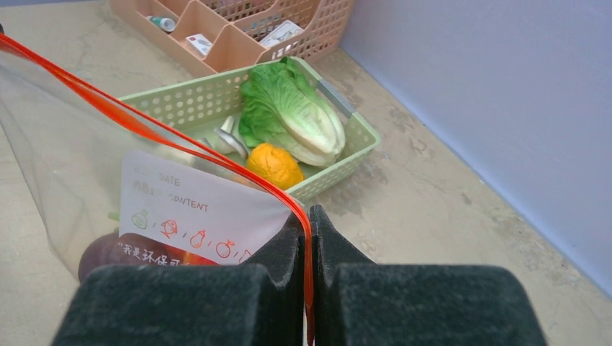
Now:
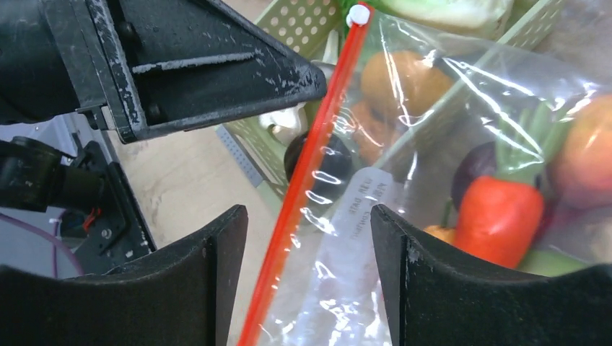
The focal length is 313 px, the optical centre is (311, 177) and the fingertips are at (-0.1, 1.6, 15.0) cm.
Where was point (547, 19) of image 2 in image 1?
[354, 165]
